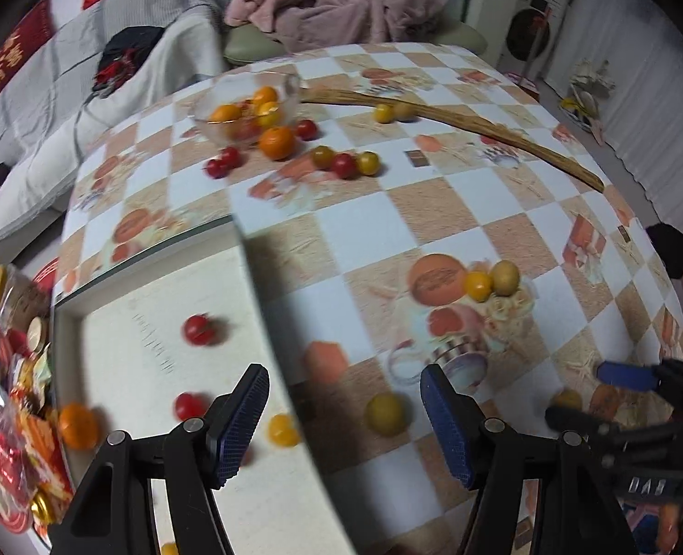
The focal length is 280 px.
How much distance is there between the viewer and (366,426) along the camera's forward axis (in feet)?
0.534

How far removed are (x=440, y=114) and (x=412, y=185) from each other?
135 mm

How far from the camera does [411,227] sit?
227mm

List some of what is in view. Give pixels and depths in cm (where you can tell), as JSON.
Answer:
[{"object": "yellow tomato", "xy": [283, 429], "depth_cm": 14.6}, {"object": "yellow-green round fruit", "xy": [385, 414], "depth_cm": 14.6}, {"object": "white tray", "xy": [73, 330]}, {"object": "long curved wooden stick", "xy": [480, 128], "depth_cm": 28.2}]

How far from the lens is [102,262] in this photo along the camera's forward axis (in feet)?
0.709

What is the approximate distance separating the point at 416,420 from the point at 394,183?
0.198 meters

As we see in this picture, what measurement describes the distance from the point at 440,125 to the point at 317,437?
34.2 centimetres

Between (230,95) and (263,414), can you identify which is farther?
(230,95)

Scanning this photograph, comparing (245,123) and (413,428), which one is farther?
(245,123)

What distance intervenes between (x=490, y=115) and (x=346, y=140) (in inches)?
8.84

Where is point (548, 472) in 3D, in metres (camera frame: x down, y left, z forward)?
(0.056, -0.061, 0.051)

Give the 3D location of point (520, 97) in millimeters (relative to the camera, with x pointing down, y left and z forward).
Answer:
(-324, -312, 351)

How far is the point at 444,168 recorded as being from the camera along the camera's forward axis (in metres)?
0.258

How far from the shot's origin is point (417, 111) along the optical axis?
0.292m

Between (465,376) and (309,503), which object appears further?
(465,376)

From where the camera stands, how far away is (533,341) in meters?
0.183

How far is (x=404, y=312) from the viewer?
0.196 meters

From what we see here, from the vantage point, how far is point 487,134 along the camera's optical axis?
11.15 inches
